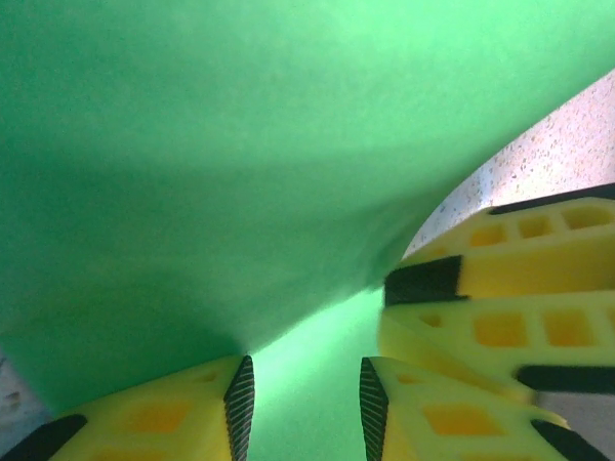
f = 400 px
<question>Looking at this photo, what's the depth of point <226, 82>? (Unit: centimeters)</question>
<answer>6.4 cm.</answer>
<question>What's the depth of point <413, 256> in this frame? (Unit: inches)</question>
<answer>4.5 in.</answer>
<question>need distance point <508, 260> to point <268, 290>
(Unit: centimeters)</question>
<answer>6.2 cm.</answer>
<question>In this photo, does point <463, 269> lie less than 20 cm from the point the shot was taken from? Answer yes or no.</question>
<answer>Yes.</answer>
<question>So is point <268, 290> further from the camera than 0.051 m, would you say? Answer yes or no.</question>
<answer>Yes.</answer>
